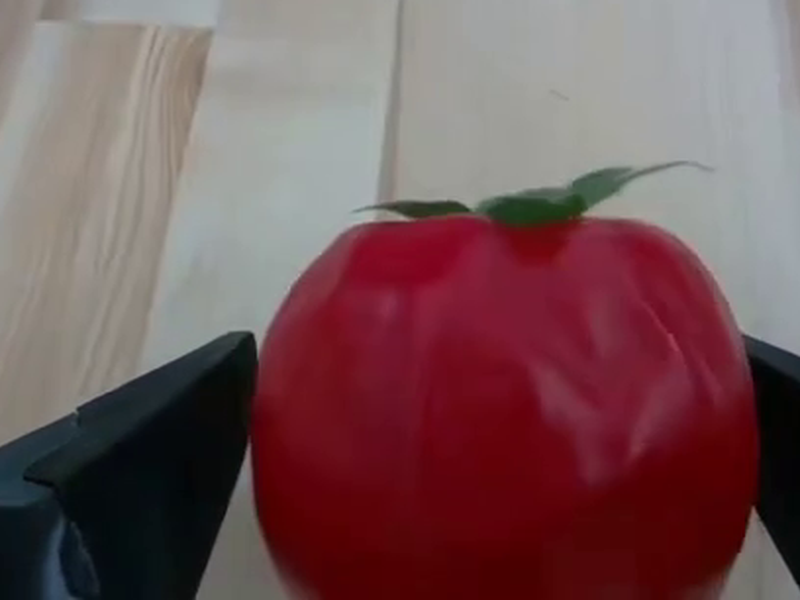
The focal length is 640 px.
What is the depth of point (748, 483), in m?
0.077
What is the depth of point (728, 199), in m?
0.136
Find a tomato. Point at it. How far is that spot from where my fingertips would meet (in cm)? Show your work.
Where the fingertips would meet: pixel (480, 365), depth ≈ 11.0 cm
Tomato: pixel (504, 430), depth ≈ 6.9 cm
Forward = object depth - fingertip depth = 6.9 - 11.0 = -4.1 cm
Right of the fingertips ≈ -0.1 cm
Down from the fingertips ≈ 0.0 cm
Straight-line distance = √(forward² + right² + down²) = √((-4.1)² + (-0.1)² + 0.0²) = 4.1 cm
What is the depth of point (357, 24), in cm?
15.2
